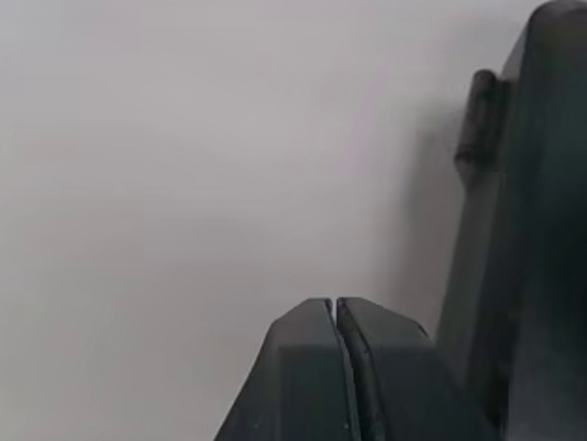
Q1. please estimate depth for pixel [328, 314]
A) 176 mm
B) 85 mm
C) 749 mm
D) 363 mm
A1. B) 85 mm

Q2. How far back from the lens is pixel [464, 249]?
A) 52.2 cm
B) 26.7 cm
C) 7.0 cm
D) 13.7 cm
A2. D) 13.7 cm

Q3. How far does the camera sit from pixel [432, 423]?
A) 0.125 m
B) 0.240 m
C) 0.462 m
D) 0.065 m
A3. D) 0.065 m

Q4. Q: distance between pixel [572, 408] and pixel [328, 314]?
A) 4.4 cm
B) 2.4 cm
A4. A) 4.4 cm

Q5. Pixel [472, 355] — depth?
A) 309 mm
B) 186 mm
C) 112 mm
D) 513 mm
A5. C) 112 mm

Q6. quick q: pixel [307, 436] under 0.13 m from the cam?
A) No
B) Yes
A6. B) Yes

